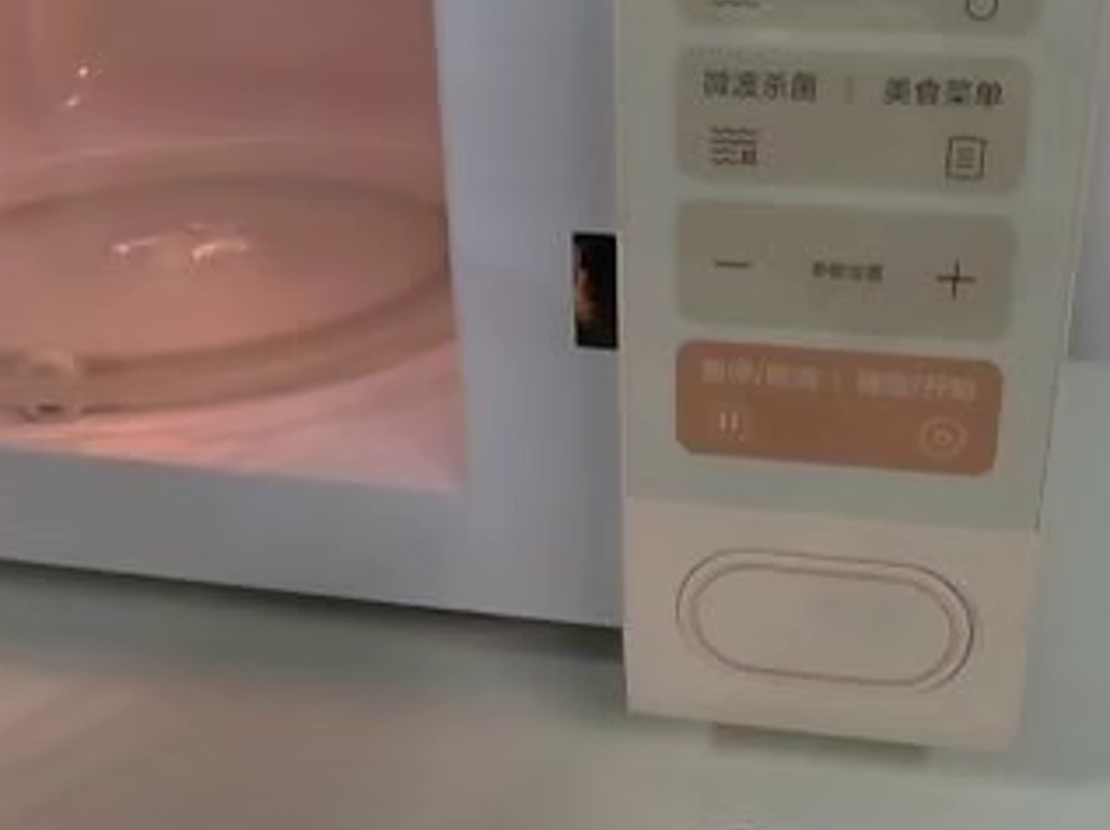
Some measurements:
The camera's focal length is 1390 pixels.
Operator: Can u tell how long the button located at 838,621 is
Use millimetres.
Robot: Looks like 57 mm.
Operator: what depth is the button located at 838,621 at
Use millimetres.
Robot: About 269 mm.
